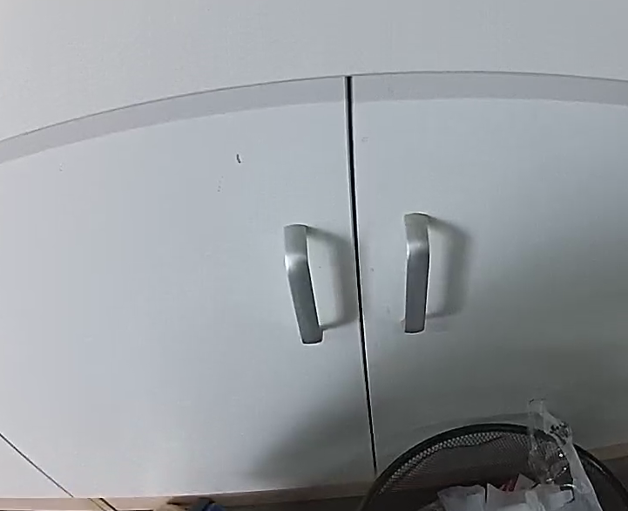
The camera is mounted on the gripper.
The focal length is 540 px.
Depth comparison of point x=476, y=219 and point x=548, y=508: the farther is point x=548, y=508.
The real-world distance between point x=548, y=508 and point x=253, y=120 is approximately 37 cm.
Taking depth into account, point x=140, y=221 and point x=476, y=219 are 20 cm apart.
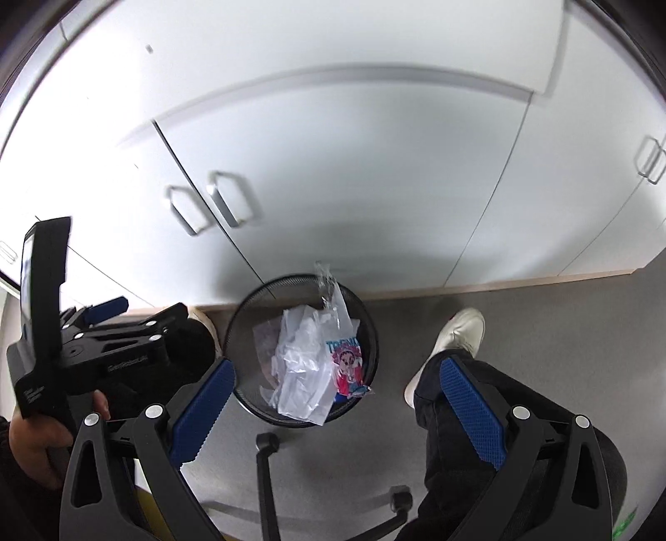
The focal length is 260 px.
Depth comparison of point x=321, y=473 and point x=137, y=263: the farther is point x=321, y=473.
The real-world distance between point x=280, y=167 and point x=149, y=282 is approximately 45 cm.
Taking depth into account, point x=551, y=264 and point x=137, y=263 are 103 cm apart.
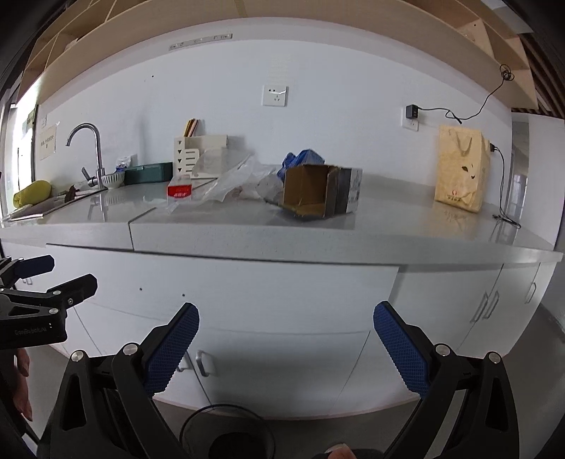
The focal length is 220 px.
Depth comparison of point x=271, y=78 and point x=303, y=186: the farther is point x=271, y=78.
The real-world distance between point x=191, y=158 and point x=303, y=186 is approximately 55 cm.
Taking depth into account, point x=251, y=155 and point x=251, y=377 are 76 cm apart.
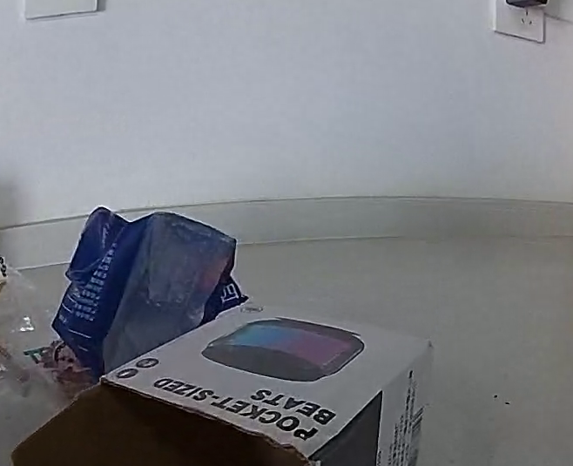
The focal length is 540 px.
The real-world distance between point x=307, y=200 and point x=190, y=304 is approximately 40 cm.
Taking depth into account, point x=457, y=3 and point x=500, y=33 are 8 cm apart.
